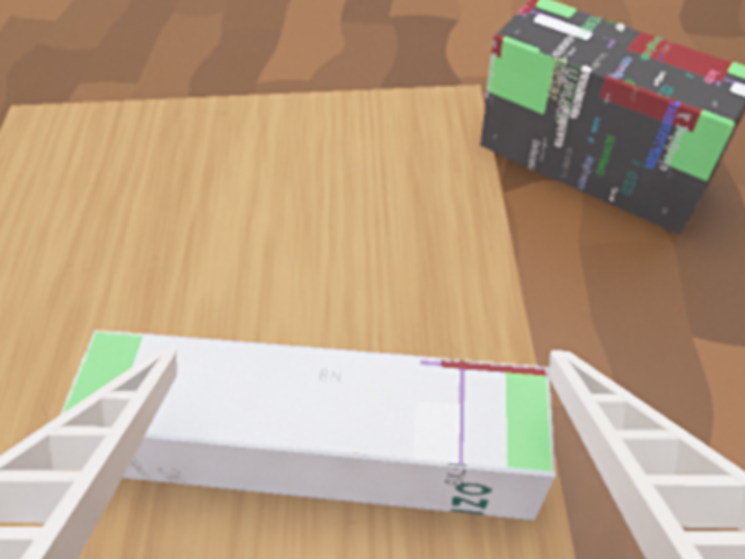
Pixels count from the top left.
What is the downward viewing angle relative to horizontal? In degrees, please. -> 54
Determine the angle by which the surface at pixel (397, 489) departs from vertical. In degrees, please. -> 0
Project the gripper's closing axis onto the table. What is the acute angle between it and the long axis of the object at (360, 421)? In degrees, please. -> 6
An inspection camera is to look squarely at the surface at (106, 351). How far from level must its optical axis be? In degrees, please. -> 90
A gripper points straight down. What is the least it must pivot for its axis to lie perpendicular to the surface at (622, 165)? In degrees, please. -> 90
